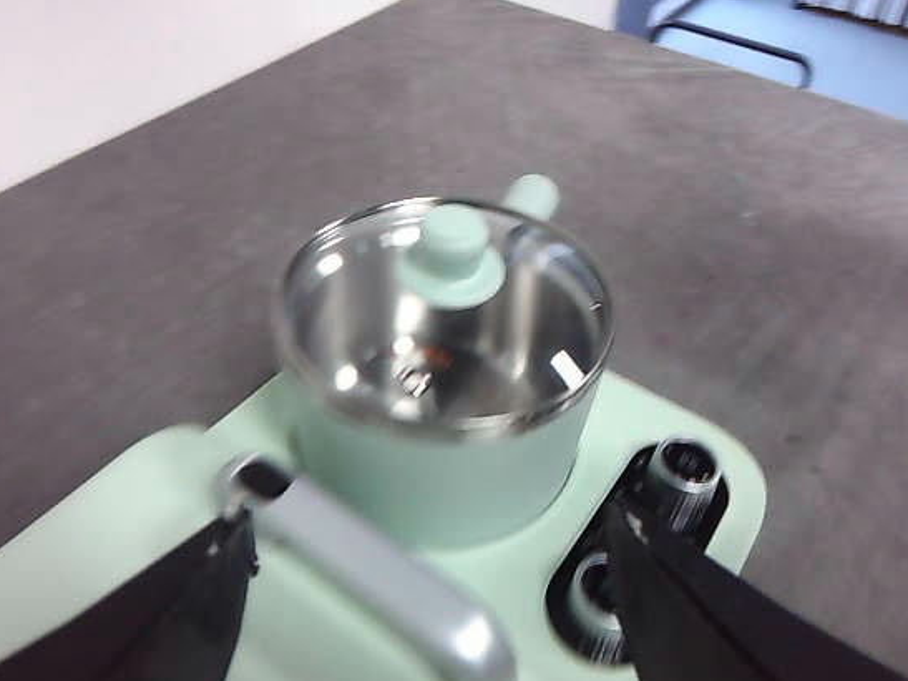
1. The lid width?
6.2 in.
